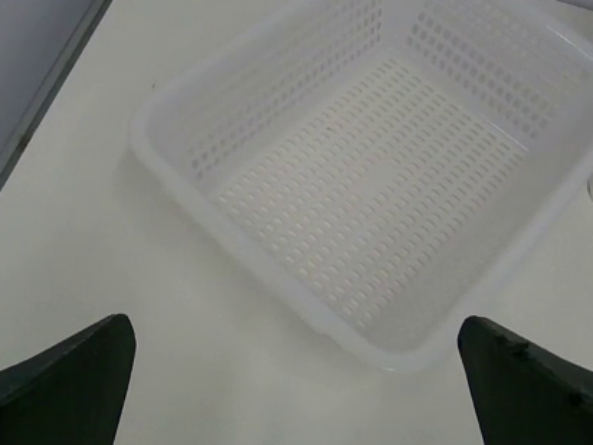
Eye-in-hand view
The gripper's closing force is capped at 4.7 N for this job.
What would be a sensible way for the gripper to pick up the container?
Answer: Pinch it gently by the rim
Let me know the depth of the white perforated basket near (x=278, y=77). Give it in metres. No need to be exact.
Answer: 0.48 m
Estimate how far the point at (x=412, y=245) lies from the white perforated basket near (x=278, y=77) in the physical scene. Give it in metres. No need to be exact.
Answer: 0.18 m
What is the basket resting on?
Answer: A white, flat surface
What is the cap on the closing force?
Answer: 4.7 N
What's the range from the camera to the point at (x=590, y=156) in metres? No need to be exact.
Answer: 0.42 m
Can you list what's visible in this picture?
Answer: A white plastic basket with slotted holes, a pale surface, a grey area at the upper left, and two dark gripper fingers.
